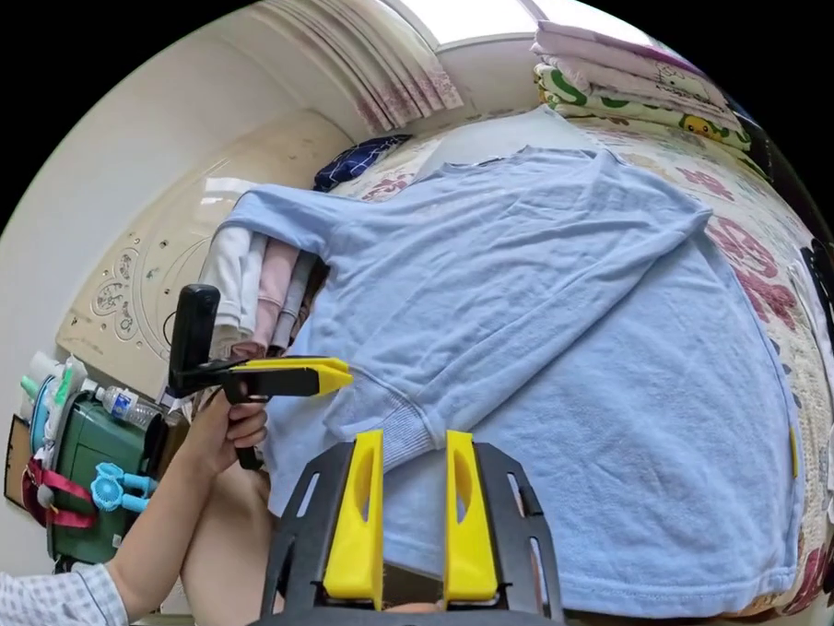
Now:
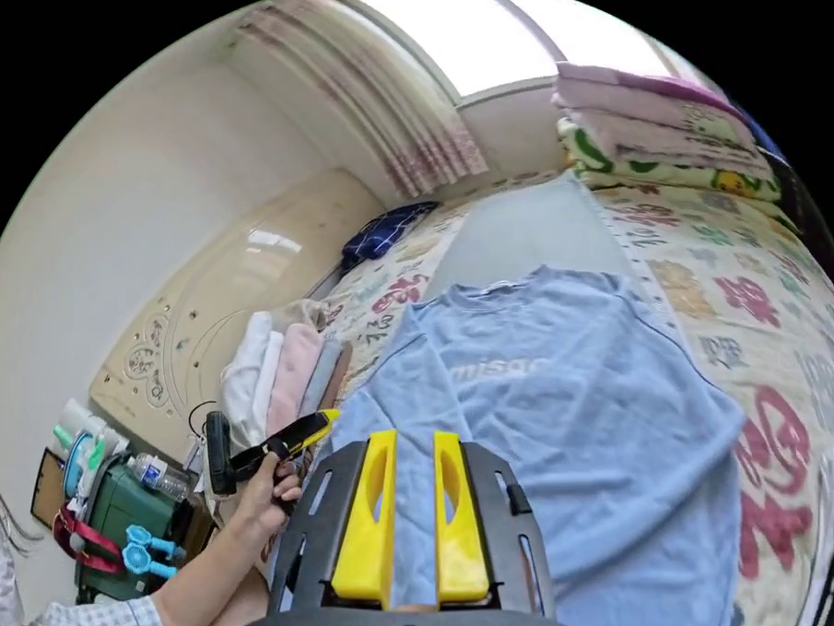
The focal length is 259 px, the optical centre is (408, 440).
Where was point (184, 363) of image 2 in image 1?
[155, 292]
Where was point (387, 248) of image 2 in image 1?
[363, 169]
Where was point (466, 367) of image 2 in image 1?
[469, 198]
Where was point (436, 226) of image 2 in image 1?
[412, 149]
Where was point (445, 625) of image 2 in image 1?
on the gripper
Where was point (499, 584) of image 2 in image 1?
on the gripper
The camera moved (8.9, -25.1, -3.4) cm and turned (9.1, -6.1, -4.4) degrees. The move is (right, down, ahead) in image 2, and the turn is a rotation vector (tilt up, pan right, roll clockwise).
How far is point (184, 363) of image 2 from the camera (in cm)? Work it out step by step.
In image 1: (155, 292)
Lens distortion: too large to triangulate
Depth by eye ≈ 95.6 cm
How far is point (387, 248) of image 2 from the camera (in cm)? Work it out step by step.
In image 1: (363, 169)
Lens distortion: too large to triangulate
Depth by eye ≈ 121.9 cm
